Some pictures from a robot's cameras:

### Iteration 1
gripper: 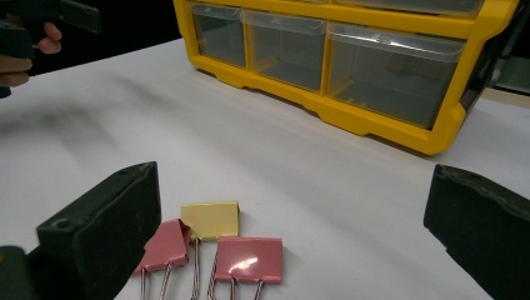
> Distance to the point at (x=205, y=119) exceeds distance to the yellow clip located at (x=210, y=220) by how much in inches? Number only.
5.4

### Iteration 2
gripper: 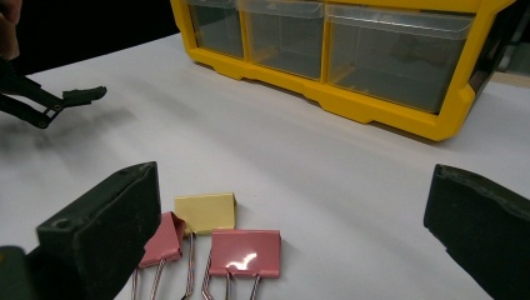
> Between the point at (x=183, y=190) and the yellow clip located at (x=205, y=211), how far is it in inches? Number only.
1.8

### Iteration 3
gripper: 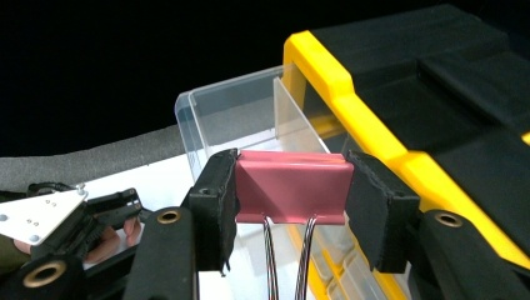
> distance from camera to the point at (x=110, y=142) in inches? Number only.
49.4
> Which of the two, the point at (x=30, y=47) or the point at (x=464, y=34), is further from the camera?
point at (x=30, y=47)
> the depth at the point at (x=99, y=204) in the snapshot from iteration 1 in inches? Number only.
2.5

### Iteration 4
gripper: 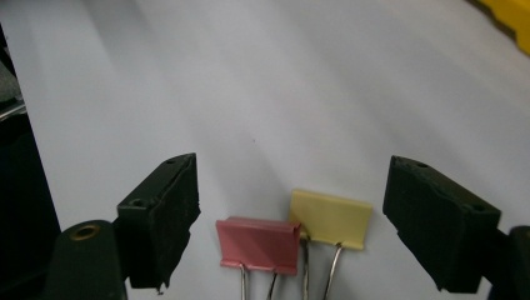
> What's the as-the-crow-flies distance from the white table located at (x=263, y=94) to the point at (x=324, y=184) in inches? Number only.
3.0
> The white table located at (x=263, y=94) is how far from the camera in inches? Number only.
7.7
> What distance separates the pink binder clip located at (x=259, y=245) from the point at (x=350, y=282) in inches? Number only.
2.1
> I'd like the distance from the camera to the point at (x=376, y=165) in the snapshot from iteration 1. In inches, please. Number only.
9.8
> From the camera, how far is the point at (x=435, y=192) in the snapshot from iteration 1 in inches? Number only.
3.1
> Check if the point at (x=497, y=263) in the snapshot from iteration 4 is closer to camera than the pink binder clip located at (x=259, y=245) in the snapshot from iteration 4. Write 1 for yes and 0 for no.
1
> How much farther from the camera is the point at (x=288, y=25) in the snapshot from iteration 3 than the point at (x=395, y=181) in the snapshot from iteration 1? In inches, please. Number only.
32.4
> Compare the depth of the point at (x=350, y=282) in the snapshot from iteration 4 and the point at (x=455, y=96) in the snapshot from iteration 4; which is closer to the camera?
point at (x=350, y=282) in the snapshot from iteration 4
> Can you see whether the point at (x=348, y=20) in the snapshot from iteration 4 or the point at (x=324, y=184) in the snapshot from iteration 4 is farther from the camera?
point at (x=348, y=20) in the snapshot from iteration 4
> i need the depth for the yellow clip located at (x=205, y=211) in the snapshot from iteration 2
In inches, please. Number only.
7.3
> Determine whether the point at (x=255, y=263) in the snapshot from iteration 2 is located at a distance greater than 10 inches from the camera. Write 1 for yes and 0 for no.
0
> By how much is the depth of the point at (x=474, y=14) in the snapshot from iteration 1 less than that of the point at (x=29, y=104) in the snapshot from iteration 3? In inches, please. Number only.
31.0
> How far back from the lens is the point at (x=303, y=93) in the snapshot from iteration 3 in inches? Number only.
9.2
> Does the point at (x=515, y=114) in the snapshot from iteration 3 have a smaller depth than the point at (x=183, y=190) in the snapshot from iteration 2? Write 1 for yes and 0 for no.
1
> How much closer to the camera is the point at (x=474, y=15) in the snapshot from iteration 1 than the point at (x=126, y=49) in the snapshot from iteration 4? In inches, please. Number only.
1.6
